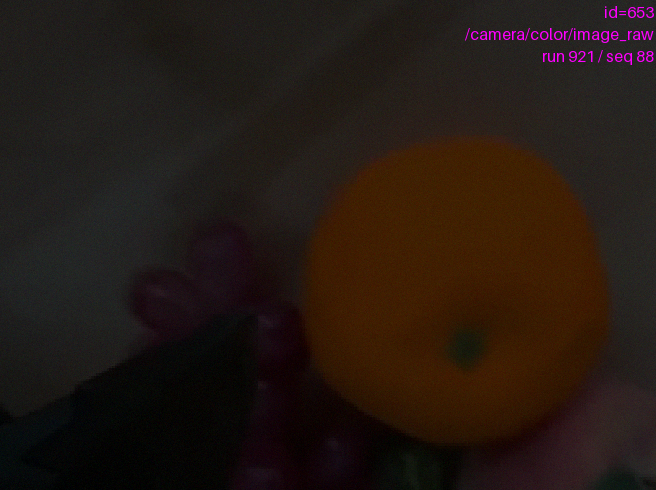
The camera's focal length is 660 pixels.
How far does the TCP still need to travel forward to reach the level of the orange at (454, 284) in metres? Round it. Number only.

0.04

